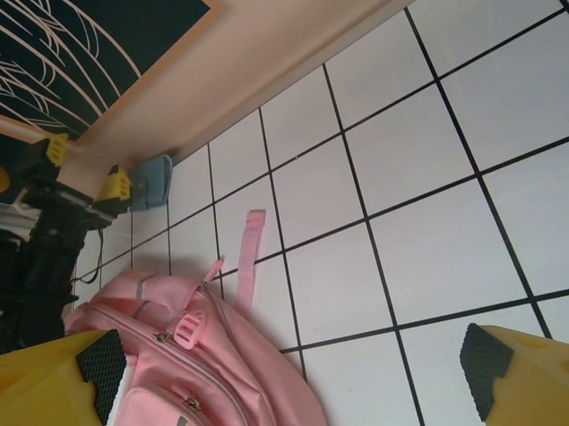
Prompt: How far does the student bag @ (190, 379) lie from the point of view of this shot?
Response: The camera is 339 mm from the student bag @ (190, 379).

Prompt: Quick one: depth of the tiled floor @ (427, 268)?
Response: The tiled floor @ (427, 268) sits about 289 mm away.

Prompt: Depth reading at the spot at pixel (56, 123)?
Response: It's about 492 mm away.

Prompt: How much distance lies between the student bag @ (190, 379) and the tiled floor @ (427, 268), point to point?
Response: My estimate is 244 mm.

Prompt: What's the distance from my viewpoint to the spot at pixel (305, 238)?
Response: The spot at pixel (305, 238) sits about 371 mm away.

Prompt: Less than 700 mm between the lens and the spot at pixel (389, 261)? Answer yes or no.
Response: Yes.

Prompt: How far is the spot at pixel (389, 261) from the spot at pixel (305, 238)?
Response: The distance is about 94 mm.

